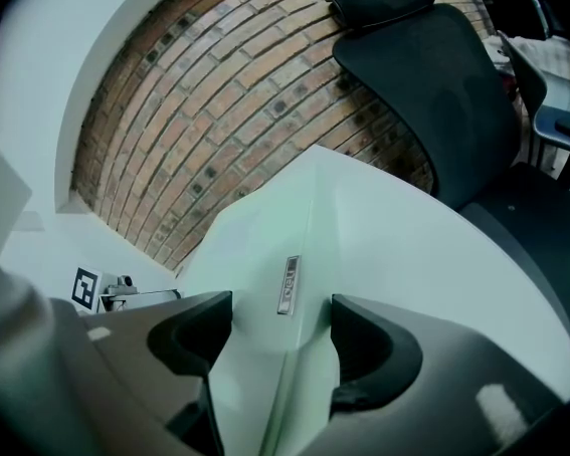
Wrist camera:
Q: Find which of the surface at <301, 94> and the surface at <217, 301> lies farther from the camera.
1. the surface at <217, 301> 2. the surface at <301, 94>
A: 2
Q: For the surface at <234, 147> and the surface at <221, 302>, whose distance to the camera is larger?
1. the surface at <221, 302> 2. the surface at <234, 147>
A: 2
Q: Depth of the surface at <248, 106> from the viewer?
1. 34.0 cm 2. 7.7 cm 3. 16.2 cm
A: 1
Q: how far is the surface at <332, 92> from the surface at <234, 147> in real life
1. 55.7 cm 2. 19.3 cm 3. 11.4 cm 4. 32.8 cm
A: 4
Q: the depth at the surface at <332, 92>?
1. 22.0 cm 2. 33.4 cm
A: 2
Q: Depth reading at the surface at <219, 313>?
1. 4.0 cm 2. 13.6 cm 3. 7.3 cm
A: 3
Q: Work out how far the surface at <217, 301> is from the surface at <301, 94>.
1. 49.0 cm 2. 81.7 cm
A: 1
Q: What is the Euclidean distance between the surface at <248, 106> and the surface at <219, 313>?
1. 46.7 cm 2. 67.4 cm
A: 1
